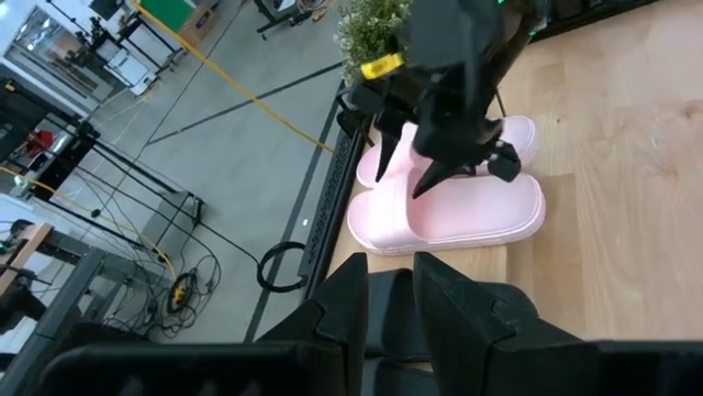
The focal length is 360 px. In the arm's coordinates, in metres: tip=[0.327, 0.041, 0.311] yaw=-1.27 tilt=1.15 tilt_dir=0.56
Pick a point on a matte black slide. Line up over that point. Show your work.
Matte black slide: pixel (391, 380)
Spot straight below the gripper: below the picture
Gap right in the picture: about -0.113 m
Gap up in the picture: about 0.039 m
Picture right, in the arm's axes = (cos(yaw), sin(yaw)) = (cos(-1.27), sin(-1.27)) = (0.296, -0.955)
Picture up, in the arm's axes = (-sin(yaw), cos(yaw)) = (0.955, 0.296)
Move = gap right * picture right + gap up * picture up = -0.113 * (0.296, -0.955) + 0.039 * (0.955, 0.296) = (0.004, 0.119) m
New position = tip + move = (0.327, 0.041) + (0.004, 0.119) = (0.331, 0.160) m
Distance to move = sqrt(0.004^2 + 0.119^2) = 0.119 m
Lined up already (within 0.02 m)? 0.119 >= 0.02, so no
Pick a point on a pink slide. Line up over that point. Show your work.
Pink slide: pixel (477, 212)
Spot straight below the gripper: below the picture
Gap right in the picture: about 0.005 m
Gap up in the picture: about 0.197 m
Picture right, in the arm's axes = (cos(yaw), sin(yaw)) = (cos(-1.27), sin(-1.27)) = (0.296, -0.955)
Picture up, in the arm's axes = (-sin(yaw), cos(yaw)) = (0.955, 0.296)
Move = gap right * picture right + gap up * picture up = 0.005 * (0.296, -0.955) + 0.197 * (0.955, 0.296) = (0.190, 0.054) m
New position = tip + move = (0.327, 0.041) + (0.190, 0.054) = (0.517, 0.095) m
Distance to move = sqrt(0.190^2 + 0.054^2) = 0.198 m
Lined up already (within 0.02 m)? 0.198 >= 0.02, so no
